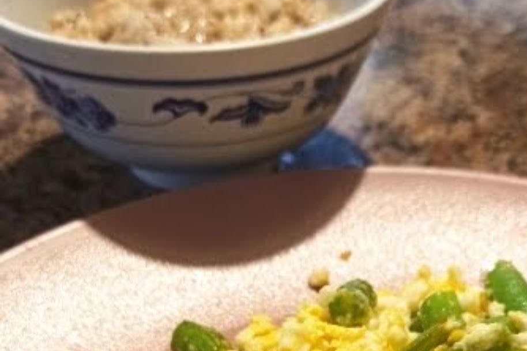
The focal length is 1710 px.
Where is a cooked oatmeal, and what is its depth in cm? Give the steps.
Position in the image: (191, 12)
Edge pixels: (51, 21), (326, 6)
Size in the image = √((326 - 51)² + (21 - 6)²) = 275 px
True size ≈ 8.3 cm
Distance = focal length × true size / size in the image = 1710 × 8.3 / 275 = 51.6 cm
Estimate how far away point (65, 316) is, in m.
0.450
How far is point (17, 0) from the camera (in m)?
0.512
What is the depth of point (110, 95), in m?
0.468
